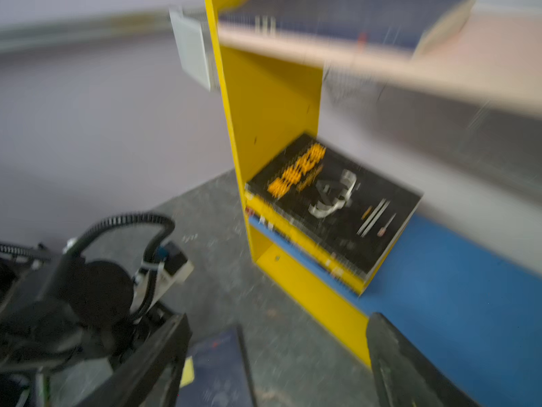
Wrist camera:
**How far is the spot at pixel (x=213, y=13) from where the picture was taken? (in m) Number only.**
0.214

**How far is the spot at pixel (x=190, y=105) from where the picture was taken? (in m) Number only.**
0.593

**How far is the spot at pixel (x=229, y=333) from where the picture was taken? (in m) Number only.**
0.402

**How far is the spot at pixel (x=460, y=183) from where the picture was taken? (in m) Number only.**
0.442

